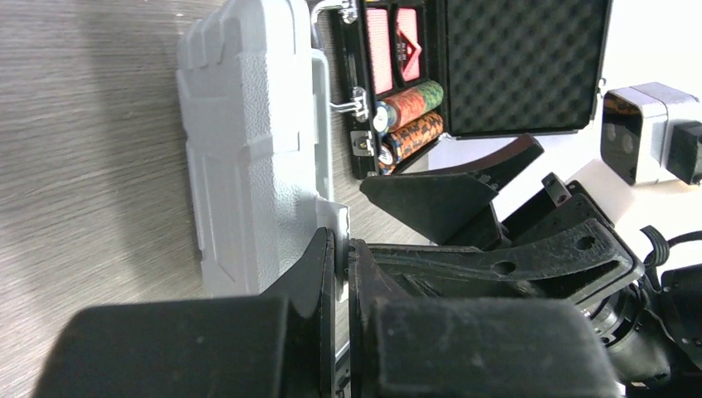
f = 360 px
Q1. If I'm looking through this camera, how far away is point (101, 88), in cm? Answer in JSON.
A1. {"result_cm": 20}

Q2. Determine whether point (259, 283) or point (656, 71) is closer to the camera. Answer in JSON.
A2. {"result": "point (259, 283)"}

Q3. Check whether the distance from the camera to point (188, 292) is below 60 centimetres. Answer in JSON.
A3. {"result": true}

